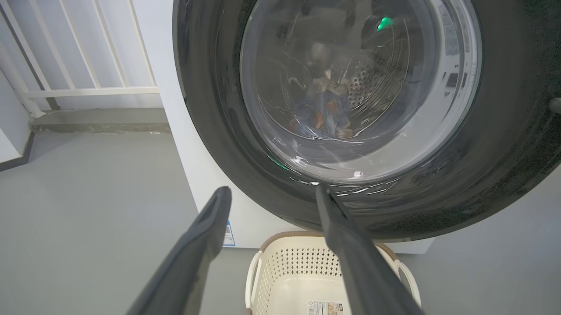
<question>So how far away from us is point column 90, row 86 in this picture (centimeters)? A rough figure will do. Don't use digits.</question>
<answer>One hundred five centimetres</answer>
<question>Which lies at the greater depth: point column 249, row 79 or point column 80, row 54?</question>
<answer>Point column 80, row 54</answer>
<question>closest to cam between point column 389, row 45 and point column 136, row 192?</question>
<answer>Point column 389, row 45</answer>
<question>Checking: how far is point column 392, row 73 from my camera right now (centimeters)? A rough figure will do. Don't use digits.</question>
<answer>Thirty-three centimetres</answer>
<question>Estimate the distance from the camera to point column 232, row 50. I need it in centimeters. A rough figure will do. Don't use digits.</question>
<answer>Thirty centimetres</answer>
